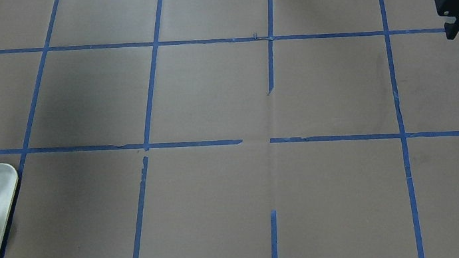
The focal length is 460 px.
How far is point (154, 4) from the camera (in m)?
1.039
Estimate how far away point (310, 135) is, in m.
0.881
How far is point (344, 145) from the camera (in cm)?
86.9
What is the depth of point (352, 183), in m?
0.838
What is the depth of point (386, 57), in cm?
94.6
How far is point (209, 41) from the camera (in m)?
0.989
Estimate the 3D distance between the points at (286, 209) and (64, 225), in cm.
39.9
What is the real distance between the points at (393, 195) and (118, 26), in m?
0.681
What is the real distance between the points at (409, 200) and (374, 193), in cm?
6.3
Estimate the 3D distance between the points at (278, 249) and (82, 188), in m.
0.382
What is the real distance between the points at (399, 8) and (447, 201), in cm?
42.8
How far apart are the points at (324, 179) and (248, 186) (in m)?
0.139
